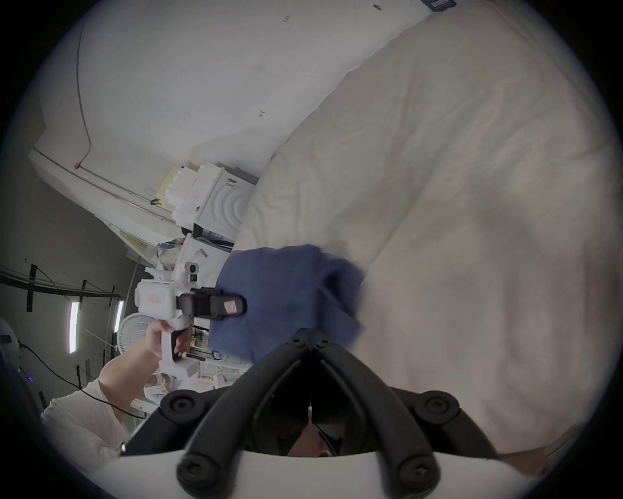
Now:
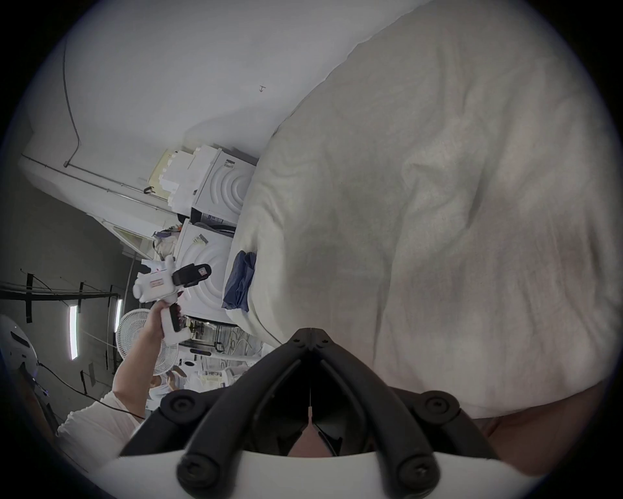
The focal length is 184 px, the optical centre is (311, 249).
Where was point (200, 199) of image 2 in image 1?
[202, 216]
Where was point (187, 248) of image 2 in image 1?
[188, 260]
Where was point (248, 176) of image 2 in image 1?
[248, 195]
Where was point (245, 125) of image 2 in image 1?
[247, 147]
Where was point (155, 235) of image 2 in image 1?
[159, 246]
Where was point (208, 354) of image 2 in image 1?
[204, 360]
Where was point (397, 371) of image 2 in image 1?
hidden
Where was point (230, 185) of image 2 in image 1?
[231, 203]
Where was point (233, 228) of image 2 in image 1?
[231, 244]
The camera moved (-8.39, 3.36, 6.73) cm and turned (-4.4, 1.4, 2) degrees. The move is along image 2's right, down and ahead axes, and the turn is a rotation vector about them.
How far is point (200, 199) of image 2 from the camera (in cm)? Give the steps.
In image 1: (202, 216)
Lens distortion: too large to triangulate
Depth by eye ≈ 106.8 cm
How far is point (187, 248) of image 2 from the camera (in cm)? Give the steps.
In image 1: (188, 260)
Lens distortion: too large to triangulate
Depth by eye ≈ 96.8 cm
